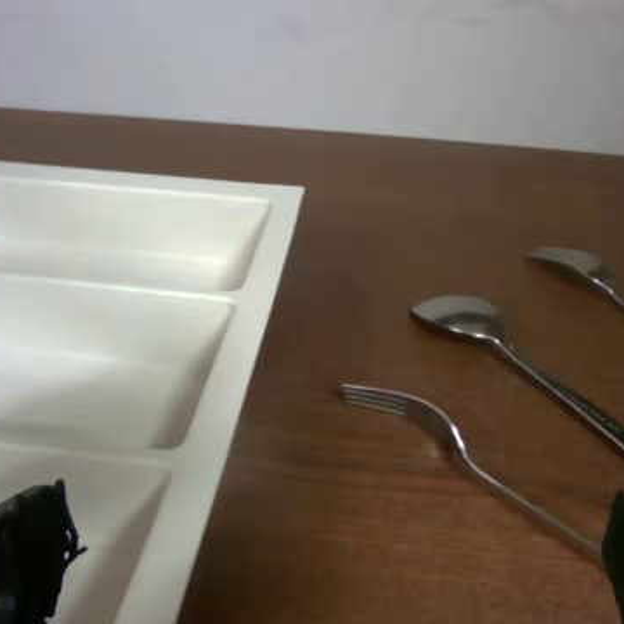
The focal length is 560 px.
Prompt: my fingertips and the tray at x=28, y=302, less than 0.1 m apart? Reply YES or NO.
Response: NO.

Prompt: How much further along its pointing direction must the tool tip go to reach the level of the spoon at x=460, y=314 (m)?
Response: 0.251 m.

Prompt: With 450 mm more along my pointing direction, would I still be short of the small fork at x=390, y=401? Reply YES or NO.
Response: NO.

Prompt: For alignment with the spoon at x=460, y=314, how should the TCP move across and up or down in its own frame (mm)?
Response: Right by 78 mm; down by 79 mm.

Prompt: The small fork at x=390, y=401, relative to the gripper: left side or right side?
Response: Right.

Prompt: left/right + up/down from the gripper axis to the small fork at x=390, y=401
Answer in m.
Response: Right by 0.031 m; down by 0.104 m.

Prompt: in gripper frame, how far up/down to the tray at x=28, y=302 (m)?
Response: Down by 0.053 m.

